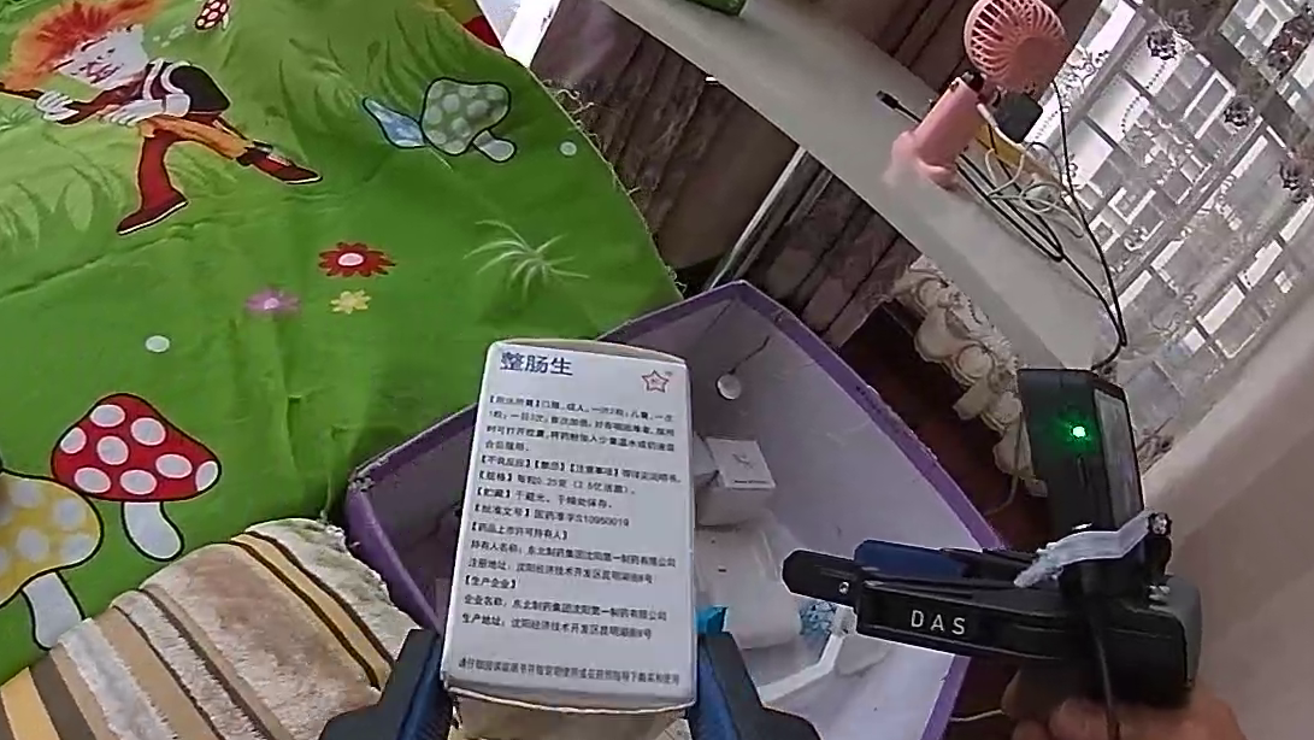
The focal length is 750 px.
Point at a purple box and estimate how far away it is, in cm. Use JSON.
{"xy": [855, 477], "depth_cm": 45.7}
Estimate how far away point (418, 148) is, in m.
0.373
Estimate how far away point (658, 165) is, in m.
1.208
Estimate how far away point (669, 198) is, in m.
1.305
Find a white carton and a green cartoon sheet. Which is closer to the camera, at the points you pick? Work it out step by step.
White carton: pixel (567, 624), depth ~ 11.0 cm
Green cartoon sheet: pixel (119, 146), depth ~ 32.7 cm
Compare the depths: 11.0 < 32.7
Closer to the camera: white carton
